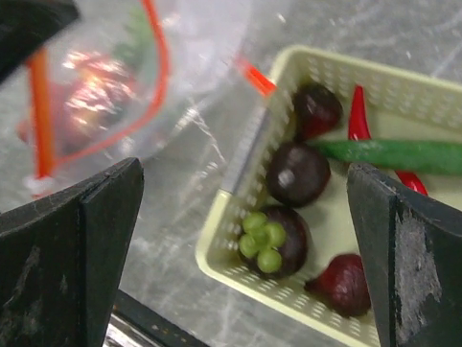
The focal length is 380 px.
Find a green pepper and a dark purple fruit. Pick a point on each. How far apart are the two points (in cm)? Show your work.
Green pepper: at (431, 157), depth ≈ 32.5 cm
Dark purple fruit: at (297, 176), depth ≈ 32.5 cm
Offset in the image plane ≈ 11.8 cm
Depth offset = 32.5 − 32.5 = 0.0 cm
Straight-line distance = √(offset in the image plane² + depth offset²) = √(11.8² + 0.0²) = 11.8 cm
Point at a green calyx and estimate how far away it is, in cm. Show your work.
Position in the image: (262, 239)
Edges: (257, 266), (267, 217)
Size in pixels = √((267 − 257)² + (266 − 217)²) = 50 px
Actual size ≈ 4.0 cm
Depth = focal length × actual size ÷ size in pixels = 380 × 4.0 ÷ 50 = 30.4 cm
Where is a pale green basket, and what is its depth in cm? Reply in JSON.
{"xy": [412, 105], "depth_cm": 34.3}
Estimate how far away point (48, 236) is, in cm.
8.2
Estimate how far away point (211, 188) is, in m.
0.40
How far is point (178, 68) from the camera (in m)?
0.46
